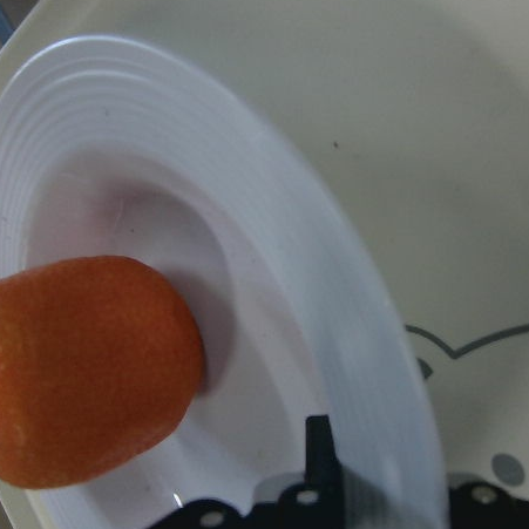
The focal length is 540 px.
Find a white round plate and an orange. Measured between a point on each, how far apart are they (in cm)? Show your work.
White round plate: at (119, 151), depth ≈ 15.4 cm
Orange: at (76, 354), depth ≈ 14.4 cm
Gap across the image ≈ 5.6 cm
Depth gap = 15.4 - 14.4 = 1.0 cm
Distance = √(gap across the image² + depth gap²) = √(5.6² + 1.0²) = 5.7 cm
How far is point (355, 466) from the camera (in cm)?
11.0
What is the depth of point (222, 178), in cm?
12.7
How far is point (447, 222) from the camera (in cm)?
14.9
